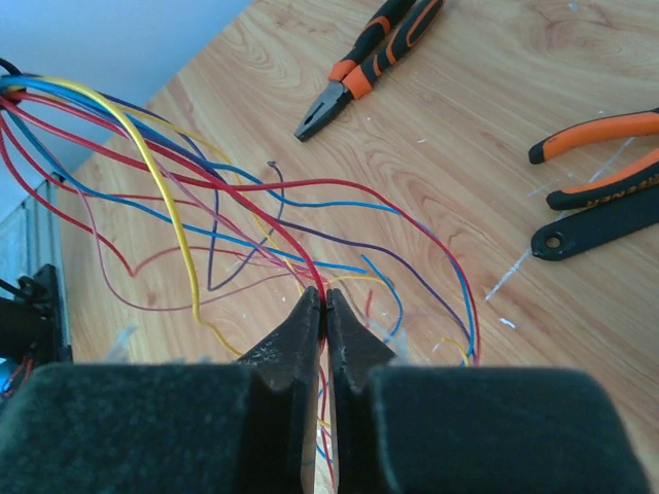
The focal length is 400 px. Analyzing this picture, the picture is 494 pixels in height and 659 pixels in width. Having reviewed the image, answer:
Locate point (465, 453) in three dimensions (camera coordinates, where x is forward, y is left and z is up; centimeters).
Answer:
(2.9, -1.0, -1.5)

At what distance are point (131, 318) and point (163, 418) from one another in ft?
1.41

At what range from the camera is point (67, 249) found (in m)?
0.53

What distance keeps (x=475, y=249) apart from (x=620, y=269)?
0.270ft

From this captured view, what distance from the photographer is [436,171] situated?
31.7cm

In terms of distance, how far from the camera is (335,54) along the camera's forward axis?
44.3 centimetres

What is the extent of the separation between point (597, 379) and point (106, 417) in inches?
9.89

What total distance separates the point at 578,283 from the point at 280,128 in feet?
1.04

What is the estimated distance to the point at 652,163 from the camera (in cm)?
22.8

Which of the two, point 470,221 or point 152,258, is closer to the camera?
point 470,221

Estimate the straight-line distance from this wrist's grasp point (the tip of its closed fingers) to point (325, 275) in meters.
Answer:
0.17

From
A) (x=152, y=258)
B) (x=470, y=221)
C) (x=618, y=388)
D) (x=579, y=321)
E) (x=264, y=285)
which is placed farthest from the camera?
(x=152, y=258)

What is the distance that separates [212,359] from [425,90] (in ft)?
0.99

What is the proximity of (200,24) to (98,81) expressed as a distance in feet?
0.58

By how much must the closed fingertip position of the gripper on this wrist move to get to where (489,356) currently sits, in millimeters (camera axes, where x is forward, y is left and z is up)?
(93, -105, -49)

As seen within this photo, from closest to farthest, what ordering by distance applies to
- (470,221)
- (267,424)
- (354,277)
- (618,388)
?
(267,424) → (618,388) → (470,221) → (354,277)

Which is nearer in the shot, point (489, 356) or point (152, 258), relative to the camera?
point (489, 356)

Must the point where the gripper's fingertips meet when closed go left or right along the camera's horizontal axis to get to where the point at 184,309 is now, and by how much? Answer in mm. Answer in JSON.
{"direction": "left", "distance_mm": 129}

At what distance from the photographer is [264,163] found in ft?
1.38

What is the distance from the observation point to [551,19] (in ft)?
1.08

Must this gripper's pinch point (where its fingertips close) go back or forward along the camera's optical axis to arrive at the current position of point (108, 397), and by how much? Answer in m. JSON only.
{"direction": "back", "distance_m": 0.117}

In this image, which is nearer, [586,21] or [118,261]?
[586,21]

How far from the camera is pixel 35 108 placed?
58.3 centimetres

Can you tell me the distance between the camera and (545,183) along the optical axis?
272 millimetres

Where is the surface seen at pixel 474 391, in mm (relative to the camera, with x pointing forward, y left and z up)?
(32, -12, -12)

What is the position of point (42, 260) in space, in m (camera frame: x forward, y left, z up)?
(0.555, 0.398, -0.023)

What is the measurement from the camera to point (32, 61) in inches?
21.75
